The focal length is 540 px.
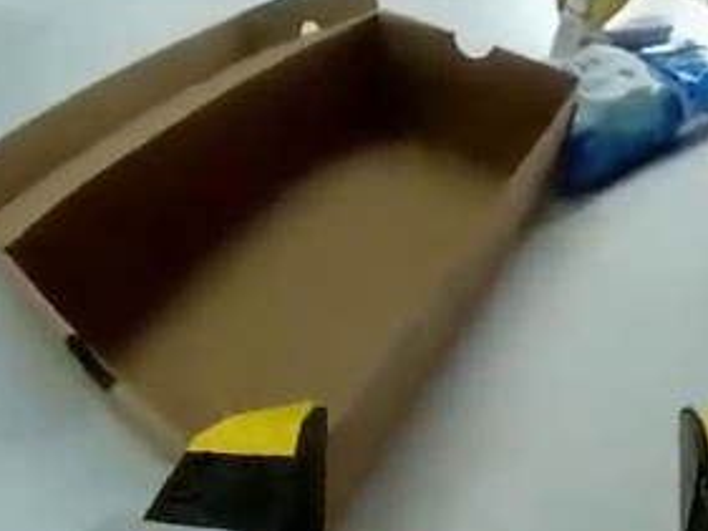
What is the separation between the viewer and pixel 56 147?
0.334 m

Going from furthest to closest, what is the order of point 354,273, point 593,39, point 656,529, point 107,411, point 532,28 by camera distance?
point 532,28 → point 593,39 → point 354,273 → point 107,411 → point 656,529

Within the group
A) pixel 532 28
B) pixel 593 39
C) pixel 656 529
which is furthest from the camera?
pixel 532 28

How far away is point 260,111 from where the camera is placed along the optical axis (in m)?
0.299

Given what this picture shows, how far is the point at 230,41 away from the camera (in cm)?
42.6

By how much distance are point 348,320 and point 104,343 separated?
13.3cm

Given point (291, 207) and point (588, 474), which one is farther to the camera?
point (291, 207)

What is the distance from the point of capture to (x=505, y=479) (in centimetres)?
22.5

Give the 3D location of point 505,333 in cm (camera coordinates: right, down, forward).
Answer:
(8.0, 3.8, 27.9)

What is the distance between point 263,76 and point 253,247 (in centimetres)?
9.7

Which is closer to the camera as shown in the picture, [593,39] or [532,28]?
[593,39]

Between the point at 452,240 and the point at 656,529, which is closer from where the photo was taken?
the point at 656,529

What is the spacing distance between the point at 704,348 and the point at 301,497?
276 mm

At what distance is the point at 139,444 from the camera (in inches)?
9.16

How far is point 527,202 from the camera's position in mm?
303

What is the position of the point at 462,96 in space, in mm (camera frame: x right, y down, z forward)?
(72, -114, 343)

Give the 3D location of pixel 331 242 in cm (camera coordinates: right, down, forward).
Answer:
(-1.3, -1.3, 31.5)

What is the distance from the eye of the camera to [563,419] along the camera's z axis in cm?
24.3

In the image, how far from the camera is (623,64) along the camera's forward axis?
1.171 ft

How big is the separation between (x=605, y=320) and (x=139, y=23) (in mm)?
541

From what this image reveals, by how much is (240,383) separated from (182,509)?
0.171 metres

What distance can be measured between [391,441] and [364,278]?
0.314 feet

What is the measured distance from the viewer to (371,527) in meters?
0.213
